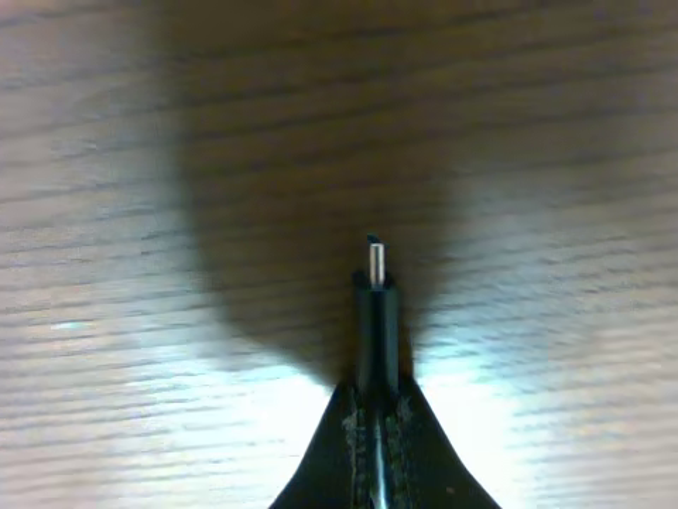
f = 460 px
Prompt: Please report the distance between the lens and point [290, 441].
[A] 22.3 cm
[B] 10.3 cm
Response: [B]

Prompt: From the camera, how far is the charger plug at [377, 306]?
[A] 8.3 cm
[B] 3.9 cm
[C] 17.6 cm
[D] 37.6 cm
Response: [A]

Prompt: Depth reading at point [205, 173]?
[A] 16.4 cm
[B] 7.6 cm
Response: [B]

